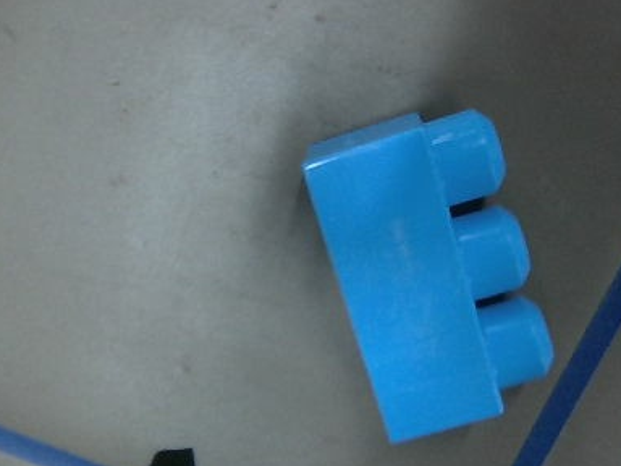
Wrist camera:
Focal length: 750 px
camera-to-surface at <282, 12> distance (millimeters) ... 234
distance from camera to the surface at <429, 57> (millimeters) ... 234
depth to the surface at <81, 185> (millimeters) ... 256
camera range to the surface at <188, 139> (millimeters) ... 249
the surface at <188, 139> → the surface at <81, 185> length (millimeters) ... 40
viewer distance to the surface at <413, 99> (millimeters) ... 239
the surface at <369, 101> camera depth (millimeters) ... 240
